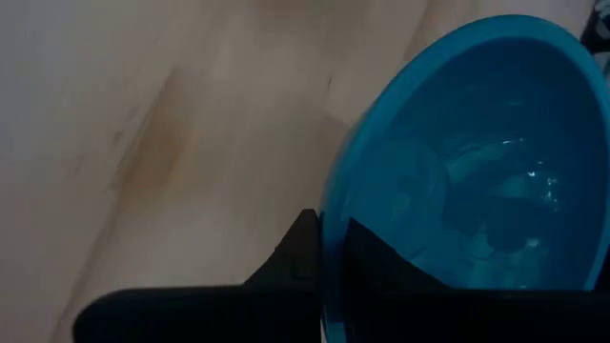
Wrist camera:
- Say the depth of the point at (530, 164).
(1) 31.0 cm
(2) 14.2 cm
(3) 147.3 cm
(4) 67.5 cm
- (2) 14.2 cm
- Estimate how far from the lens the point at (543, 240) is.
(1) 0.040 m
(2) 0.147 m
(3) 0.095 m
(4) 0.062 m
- (2) 0.147 m
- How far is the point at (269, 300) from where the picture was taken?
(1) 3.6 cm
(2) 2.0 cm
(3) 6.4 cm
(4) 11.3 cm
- (1) 3.6 cm
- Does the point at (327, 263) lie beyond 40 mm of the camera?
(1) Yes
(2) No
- (1) Yes
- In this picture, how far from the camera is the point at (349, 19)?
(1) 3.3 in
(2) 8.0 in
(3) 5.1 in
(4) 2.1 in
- (2) 8.0 in
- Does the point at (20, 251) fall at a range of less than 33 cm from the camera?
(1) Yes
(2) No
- (1) Yes
